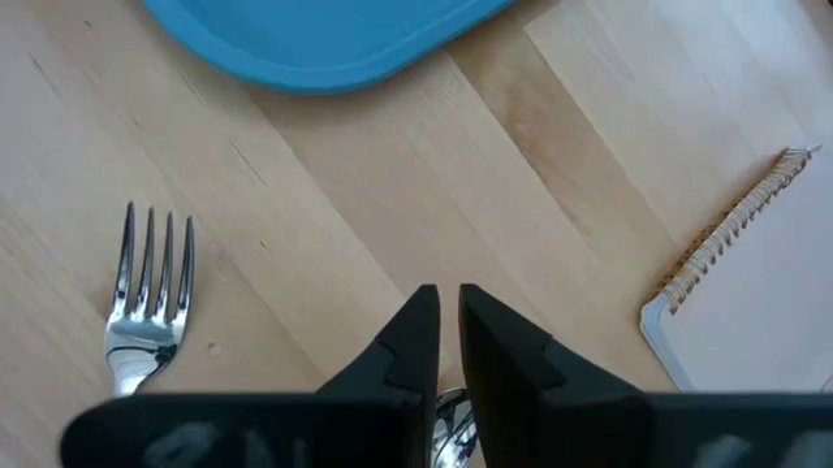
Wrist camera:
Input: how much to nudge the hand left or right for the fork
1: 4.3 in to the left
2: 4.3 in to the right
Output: 1
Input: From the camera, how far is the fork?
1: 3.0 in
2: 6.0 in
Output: 2
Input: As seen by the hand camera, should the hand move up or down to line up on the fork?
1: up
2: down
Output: 2
